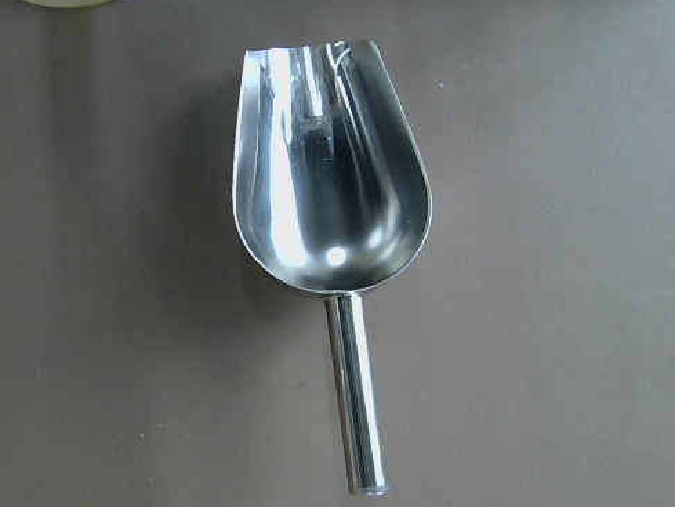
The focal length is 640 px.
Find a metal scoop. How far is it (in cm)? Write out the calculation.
Pixel: (331, 185)
Endpoints: (316, 45), (361, 493)
Apparent span = √((361 − 316)² + (493 − 45)²) = 450 px
Real span ≈ 23.3 cm
Distance from the camera = focal length × real span / apparent span = 640 × 23.3 / 450 = 33.1 cm
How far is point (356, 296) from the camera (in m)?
0.30
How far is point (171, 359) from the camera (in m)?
0.35
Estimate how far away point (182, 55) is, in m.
0.35
